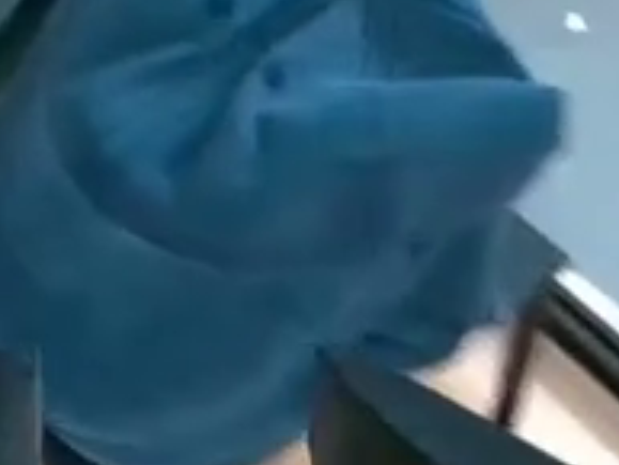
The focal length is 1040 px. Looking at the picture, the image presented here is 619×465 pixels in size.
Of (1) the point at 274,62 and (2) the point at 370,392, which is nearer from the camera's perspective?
(2) the point at 370,392

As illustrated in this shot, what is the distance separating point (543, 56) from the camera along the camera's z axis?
198.2 cm

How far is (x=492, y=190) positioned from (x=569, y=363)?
0.973ft

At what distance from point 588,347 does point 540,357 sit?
0.082 ft

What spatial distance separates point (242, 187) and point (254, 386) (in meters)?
0.086

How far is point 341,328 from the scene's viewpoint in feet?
1.233

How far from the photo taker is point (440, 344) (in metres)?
0.396

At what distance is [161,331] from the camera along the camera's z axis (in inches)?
13.97

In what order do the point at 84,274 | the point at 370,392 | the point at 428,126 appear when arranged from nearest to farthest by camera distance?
1. the point at 370,392
2. the point at 428,126
3. the point at 84,274

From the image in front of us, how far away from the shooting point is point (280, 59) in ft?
1.132

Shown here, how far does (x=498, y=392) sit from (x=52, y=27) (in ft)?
1.127

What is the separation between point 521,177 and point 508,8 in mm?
1805

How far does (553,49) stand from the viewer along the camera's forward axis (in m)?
1.994

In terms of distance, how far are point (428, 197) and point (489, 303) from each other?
2.55 inches

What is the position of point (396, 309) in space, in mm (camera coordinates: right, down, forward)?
(28, 27, 379)

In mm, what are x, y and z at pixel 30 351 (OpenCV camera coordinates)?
(-100, 43, 362)

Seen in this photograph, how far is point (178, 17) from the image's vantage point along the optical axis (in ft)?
1.117

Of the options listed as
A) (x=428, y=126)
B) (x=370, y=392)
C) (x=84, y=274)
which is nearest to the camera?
(x=370, y=392)

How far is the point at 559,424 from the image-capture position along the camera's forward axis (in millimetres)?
587

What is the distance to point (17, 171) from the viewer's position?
35.8 centimetres

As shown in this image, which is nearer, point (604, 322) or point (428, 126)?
point (428, 126)

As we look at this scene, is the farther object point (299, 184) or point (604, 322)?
point (604, 322)

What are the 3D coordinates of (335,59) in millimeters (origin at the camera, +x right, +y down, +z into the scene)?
(7, -58, 354)
